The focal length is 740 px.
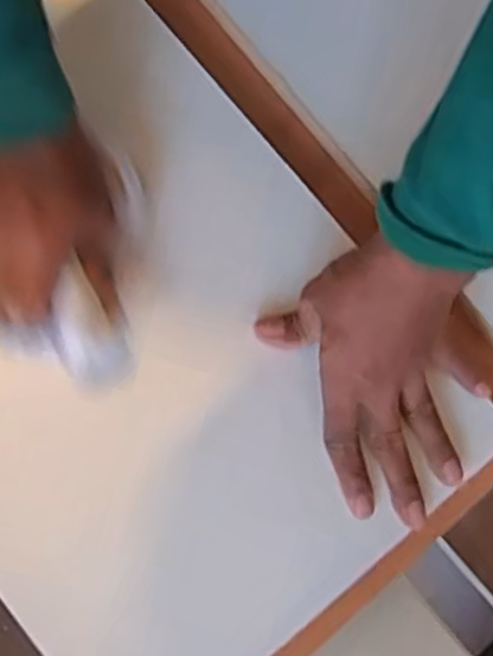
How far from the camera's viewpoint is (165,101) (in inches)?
21.73

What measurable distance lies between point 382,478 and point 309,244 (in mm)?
167

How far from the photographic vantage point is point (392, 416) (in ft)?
1.59

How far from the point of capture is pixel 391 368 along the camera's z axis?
1.512 feet

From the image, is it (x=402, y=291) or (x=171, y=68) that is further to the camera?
(x=171, y=68)

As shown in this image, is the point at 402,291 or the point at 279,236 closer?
the point at 402,291

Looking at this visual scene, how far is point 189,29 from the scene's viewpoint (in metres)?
0.56

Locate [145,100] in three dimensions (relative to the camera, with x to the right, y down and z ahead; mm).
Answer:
(-78, -173, 552)

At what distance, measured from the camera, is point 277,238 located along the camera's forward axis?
535 mm

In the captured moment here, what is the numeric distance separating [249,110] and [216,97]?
2.7 cm

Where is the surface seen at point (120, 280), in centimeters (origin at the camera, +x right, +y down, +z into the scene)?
(-8.6, -3.3, 49.1)

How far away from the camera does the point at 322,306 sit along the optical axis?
0.46 metres

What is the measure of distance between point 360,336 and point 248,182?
0.525 ft

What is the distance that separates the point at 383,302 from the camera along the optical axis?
1.413 ft

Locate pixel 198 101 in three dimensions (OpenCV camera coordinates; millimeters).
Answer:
(-38, -171, 554)

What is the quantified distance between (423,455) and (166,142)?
0.939 ft

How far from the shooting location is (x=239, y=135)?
551 mm

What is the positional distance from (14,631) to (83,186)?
0.960ft

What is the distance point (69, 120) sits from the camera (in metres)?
0.45

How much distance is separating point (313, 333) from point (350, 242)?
78 mm
